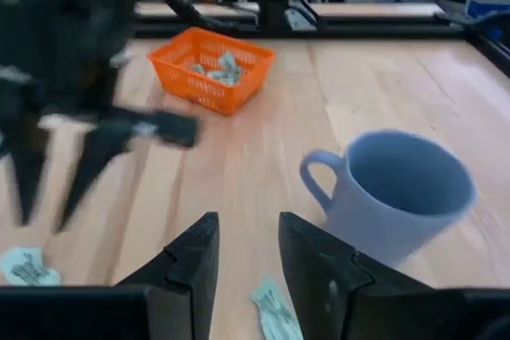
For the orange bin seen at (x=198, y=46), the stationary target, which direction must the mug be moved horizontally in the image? Left.
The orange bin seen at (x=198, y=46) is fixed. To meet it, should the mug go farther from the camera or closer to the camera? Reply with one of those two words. Farther.
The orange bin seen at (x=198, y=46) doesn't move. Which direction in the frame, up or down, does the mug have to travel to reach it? Up.
